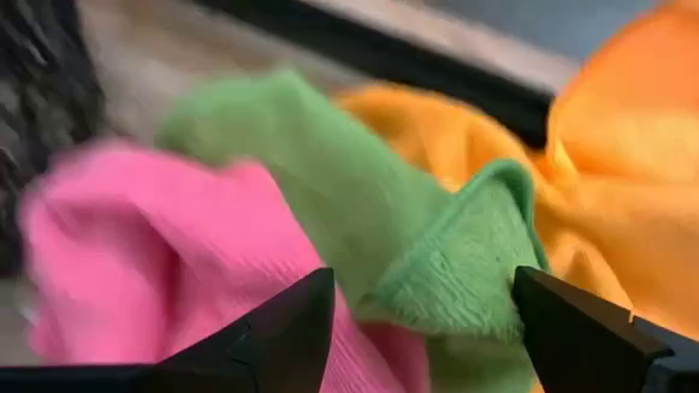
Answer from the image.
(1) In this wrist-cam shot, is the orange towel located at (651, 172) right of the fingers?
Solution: yes
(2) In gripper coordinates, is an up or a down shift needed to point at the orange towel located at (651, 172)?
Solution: Move the gripper up.
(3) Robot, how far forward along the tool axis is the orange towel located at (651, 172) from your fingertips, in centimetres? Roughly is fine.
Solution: About 4 centimetres along the axis.
